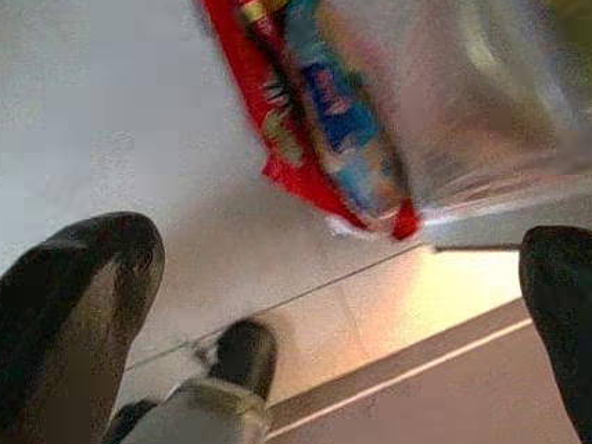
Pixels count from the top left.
is the surface at (358, 398) behind the surface at (99, 267) depth-wise
Answer:
yes
For this image, is the surface at (115, 92) less than 140 cm away from the camera?
Answer:
yes
dist the surface at (89, 113) to the surface at (115, 92)? (in centimeters) A rough figure will do. Tell me briefly.
Answer:
Taking depth into account, the surface at (89, 113) and the surface at (115, 92) are 4 cm apart.
depth of the surface at (89, 113)
(in centimeters) A rough figure will do. Tell me briefly.
Answer:
The surface at (89, 113) appears at a camera distance of 65 cm.
Estimate the distance that separates the surface at (401, 271) and the surface at (79, 95). (in centimeters) A rough figure will do. Tell me briefly.
Answer:
The surface at (401, 271) and the surface at (79, 95) sit about 43 cm from each other.
